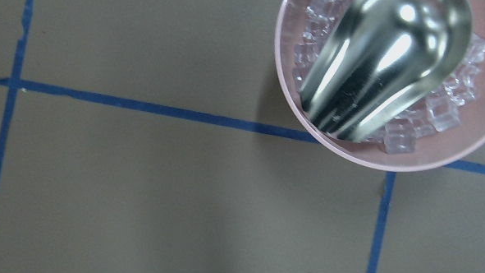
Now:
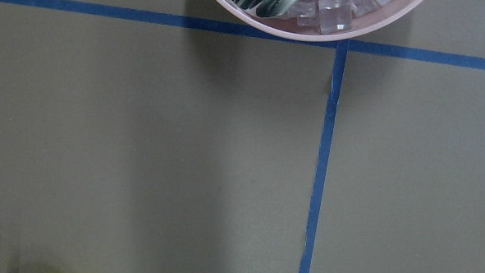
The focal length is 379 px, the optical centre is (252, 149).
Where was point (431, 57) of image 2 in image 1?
[471, 168]
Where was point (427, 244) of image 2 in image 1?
out of view
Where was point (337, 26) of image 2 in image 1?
[400, 147]
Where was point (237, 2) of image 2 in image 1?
[318, 125]
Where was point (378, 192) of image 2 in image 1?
out of view
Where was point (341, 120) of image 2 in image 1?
[392, 220]
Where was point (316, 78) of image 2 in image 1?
[370, 182]
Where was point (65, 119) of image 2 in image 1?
[138, 209]
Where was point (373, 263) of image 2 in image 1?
out of view
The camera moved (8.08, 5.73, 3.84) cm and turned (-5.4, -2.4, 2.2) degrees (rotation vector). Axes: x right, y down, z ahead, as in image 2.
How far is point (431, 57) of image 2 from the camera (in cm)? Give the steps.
In image 1: (471, 168)
Lens distortion: small
With the camera's turn undone = (471, 168) rotated by (5.4, 2.4, -2.2) degrees = (493, 123)
Parallax in y = 123 - 57 = 66 px
Pixels from centre = 123 - 149 = -26 px
Depth = (focal length × move down - pixels from centre × move ahead) / parallax = (379 × 5.73 - (-26) × 3.84) / 66 = (2171.67 - (-99.84)) / 66 = 2271.51 / 66 = 34.4 cm
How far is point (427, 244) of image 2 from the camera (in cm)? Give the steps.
In image 1: out of view, so can't triangulate
Depth by eye ≈ 36.3 cm
